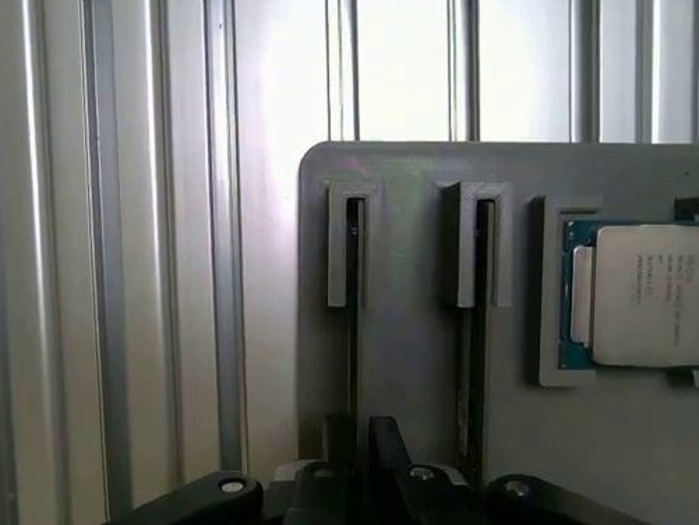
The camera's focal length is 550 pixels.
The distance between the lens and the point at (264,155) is 18.1 centimetres.
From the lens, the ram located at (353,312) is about 16.2 centimetres away.
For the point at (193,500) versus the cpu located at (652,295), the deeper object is the cpu located at (652,295).
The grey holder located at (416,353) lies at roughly 17.8 centimetres from the camera.
